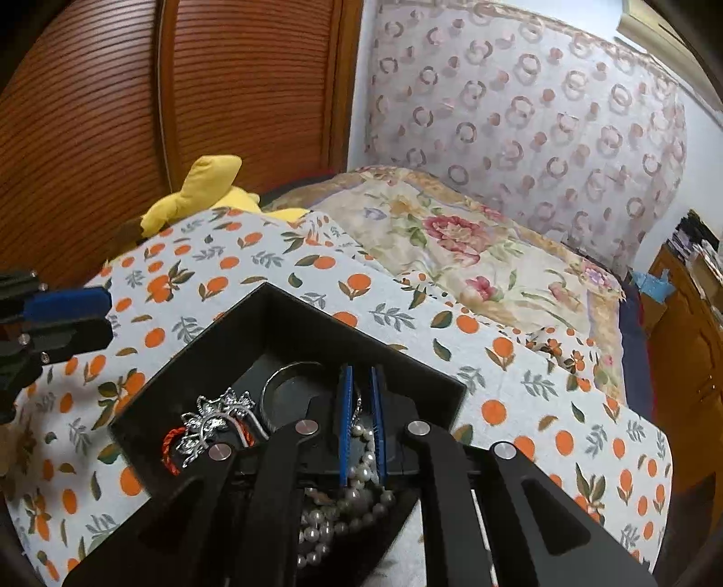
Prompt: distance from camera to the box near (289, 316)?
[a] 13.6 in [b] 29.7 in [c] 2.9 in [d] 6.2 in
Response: [d]

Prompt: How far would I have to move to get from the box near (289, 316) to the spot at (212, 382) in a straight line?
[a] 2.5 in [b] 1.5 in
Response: [a]

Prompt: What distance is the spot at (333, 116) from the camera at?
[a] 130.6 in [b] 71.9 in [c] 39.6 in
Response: [c]

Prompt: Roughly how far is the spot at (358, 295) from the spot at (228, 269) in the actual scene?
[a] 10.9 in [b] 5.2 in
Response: [b]

